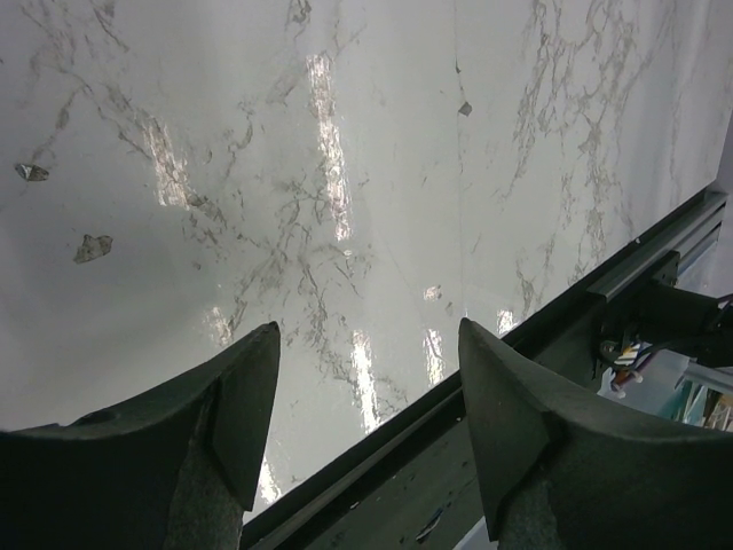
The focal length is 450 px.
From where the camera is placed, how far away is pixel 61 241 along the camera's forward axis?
12.5 cm

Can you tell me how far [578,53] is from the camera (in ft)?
0.908

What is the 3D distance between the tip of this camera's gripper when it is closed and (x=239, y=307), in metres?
0.053

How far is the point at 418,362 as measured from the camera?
25.2 centimetres

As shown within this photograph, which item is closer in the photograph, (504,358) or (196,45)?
(504,358)

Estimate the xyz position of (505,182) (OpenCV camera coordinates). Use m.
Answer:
(0.077, -0.055, 0.261)

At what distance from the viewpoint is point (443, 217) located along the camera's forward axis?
0.764 ft

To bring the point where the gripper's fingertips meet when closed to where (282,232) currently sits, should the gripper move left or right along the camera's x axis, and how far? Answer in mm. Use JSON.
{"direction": "left", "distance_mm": 33}

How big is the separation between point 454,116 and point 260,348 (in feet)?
0.503

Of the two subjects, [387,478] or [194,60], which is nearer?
[194,60]

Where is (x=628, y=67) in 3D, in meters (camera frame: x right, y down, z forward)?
(0.187, -0.154, 0.325)

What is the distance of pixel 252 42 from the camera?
5.73 inches

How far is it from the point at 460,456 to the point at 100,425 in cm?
27.9

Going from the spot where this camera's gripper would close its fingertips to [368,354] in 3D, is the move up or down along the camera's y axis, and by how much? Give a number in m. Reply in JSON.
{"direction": "down", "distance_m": 0.020}

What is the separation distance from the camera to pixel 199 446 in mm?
81

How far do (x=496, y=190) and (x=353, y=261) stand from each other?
0.107 meters

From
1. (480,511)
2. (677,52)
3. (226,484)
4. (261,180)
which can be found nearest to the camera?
(226,484)

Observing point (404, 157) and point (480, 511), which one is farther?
point (480, 511)

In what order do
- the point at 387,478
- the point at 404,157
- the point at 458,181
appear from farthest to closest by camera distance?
the point at 387,478
the point at 458,181
the point at 404,157

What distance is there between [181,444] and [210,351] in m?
0.096

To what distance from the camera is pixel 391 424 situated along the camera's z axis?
25.8 centimetres

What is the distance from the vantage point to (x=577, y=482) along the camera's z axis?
0.205ft

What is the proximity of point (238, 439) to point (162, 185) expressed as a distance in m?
0.083

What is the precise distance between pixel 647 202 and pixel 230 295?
42.0 cm

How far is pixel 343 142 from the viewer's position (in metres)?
0.179

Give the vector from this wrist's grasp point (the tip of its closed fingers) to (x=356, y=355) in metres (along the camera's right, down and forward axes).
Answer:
(-0.006, 0.020, 0.068)

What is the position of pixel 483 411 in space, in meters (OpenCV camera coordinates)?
(0.028, 0.035, 0.115)
